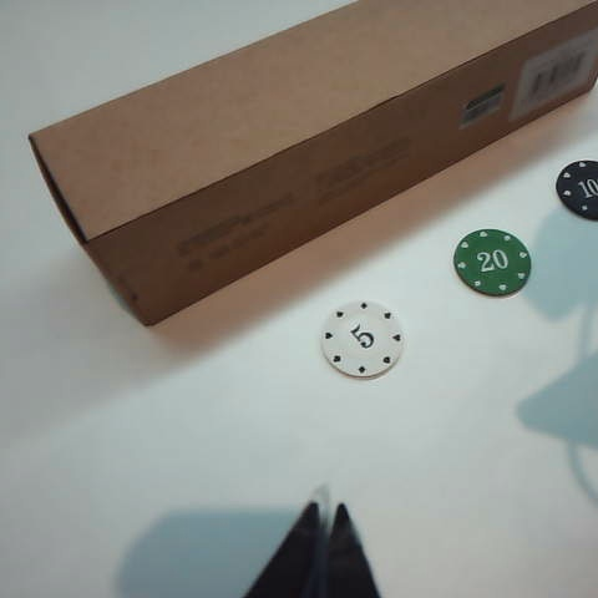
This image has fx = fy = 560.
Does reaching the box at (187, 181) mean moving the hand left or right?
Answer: My answer: left.
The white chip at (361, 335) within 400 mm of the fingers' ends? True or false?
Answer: true
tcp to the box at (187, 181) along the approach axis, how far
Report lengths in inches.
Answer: Around 5.9 in forward.
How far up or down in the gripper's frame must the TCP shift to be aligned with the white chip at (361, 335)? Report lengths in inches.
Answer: The gripper should go 2.5 in down.
